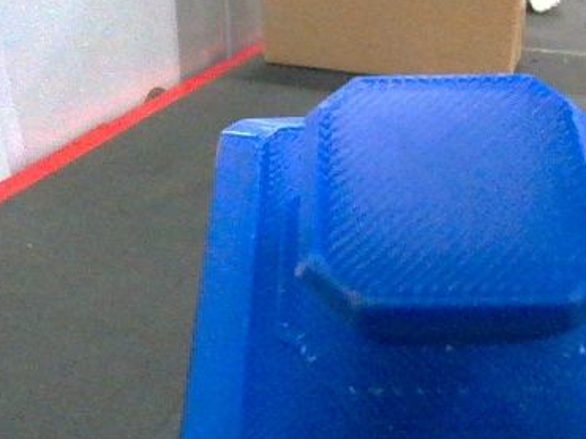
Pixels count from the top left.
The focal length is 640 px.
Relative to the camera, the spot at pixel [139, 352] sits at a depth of 49.0 cm.
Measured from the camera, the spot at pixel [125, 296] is 55.9 cm away.
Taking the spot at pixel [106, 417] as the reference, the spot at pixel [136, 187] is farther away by 32.0 cm.
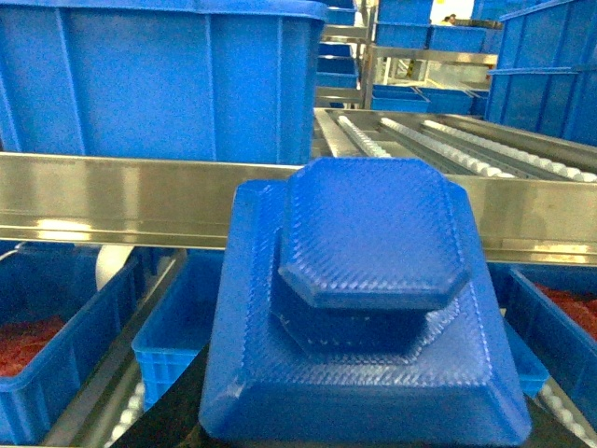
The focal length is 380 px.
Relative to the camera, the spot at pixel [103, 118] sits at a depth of 36.8 cm.
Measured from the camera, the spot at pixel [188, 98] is 35.9 cm away.
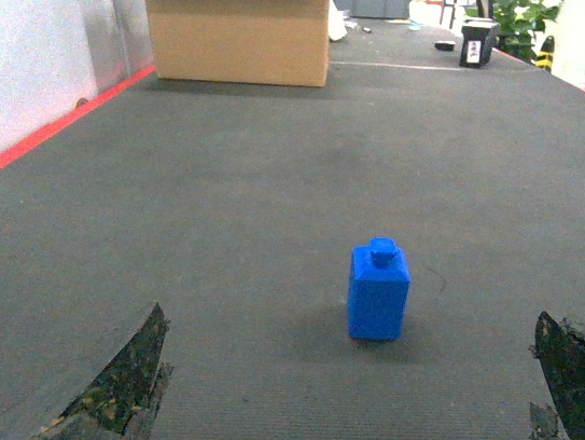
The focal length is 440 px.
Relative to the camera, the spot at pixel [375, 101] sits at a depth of 107.0 cm.
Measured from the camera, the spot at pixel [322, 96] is 109.7 cm away.
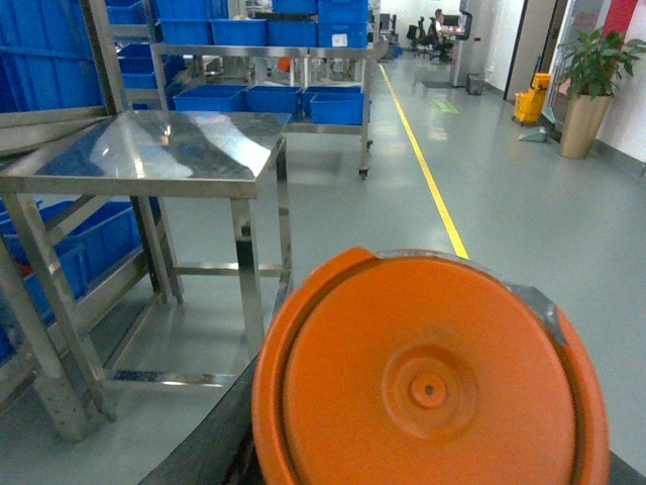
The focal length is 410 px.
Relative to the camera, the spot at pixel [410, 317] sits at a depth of 6.9 cm.
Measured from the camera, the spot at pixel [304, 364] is 6.9 cm away.
